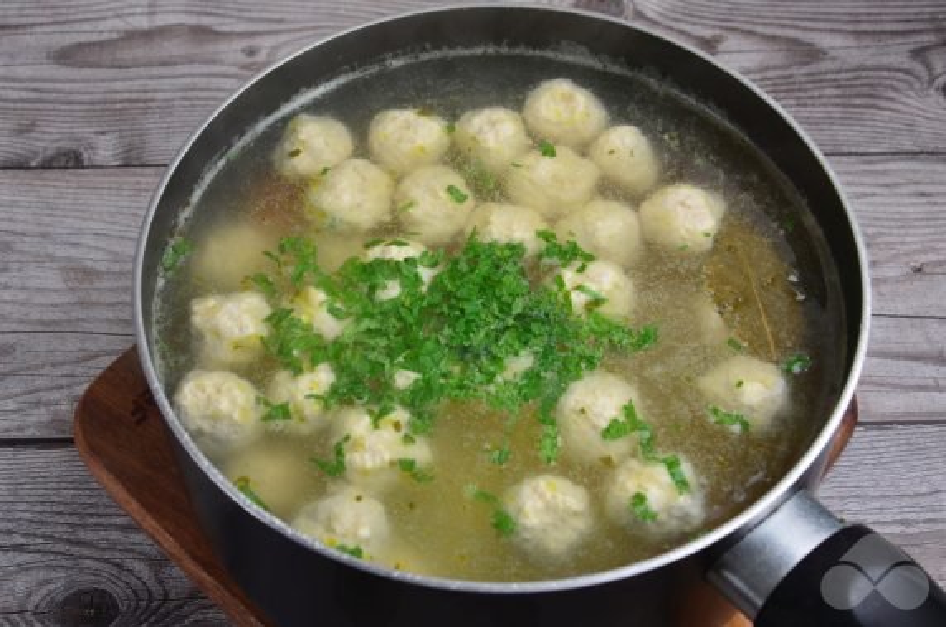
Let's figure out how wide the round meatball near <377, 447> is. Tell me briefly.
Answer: About 2.8 cm.
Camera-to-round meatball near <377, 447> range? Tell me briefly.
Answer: Roughly 43.5 cm.
